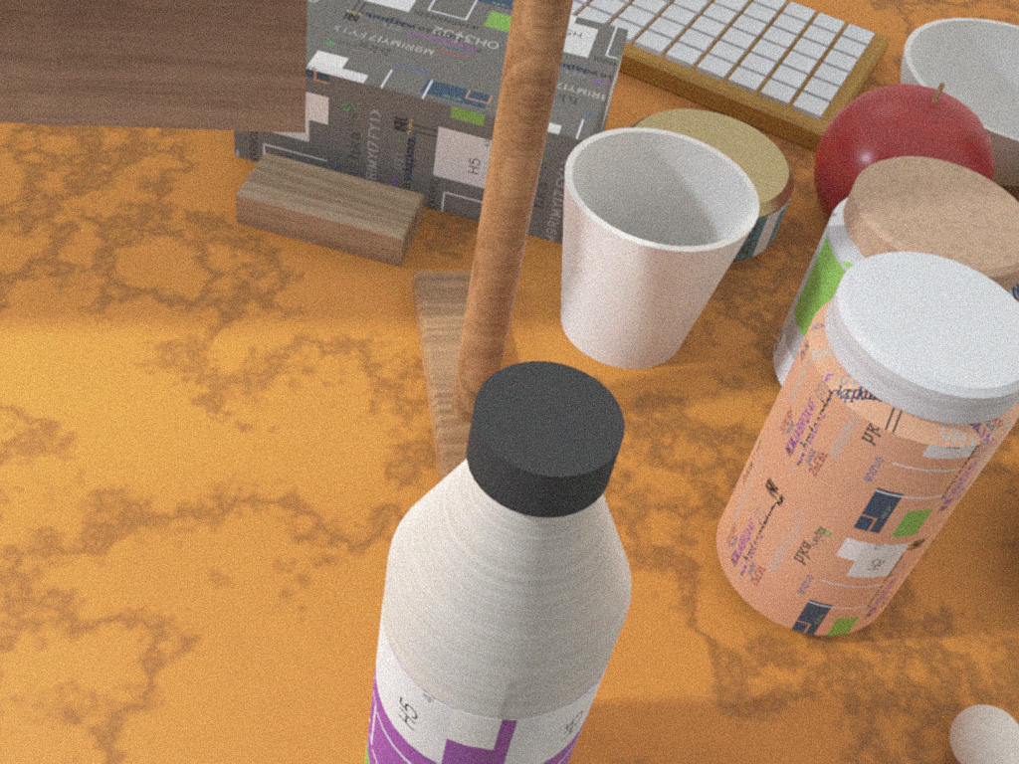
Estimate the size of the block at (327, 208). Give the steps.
Physical size ≈ 8.0 cm
Edges: (241, 185), (416, 232)
Apparent size = √((416 − 241)² + (232 − 185)²) = 181 px
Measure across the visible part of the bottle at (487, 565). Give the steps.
Physical size ≈ 5.5 cm
Edges: (389, 555), (631, 581)
Apparent size = √((631 − 389)² + (581 − 555)²) = 243 px
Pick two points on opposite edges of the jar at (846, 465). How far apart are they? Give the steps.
Physical size ≈ 13.8 cm
Edges: (750, 604), (981, 273)
Apparent size = √((981 − 750)² + (604 − 273)²) = 404 px
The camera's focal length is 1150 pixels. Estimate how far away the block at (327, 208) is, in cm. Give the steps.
Depth = focal length × physical size ÷ apparent size = 1150 × 8.0 ÷ 181 = 50.8 cm
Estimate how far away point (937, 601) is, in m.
0.429
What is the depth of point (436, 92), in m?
0.505
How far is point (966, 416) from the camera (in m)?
0.323
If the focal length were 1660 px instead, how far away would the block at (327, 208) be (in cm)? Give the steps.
Depth = focal length × physical size ÷ apparent size = 1660 × 8.0 ÷ 181 = 73.4 cm
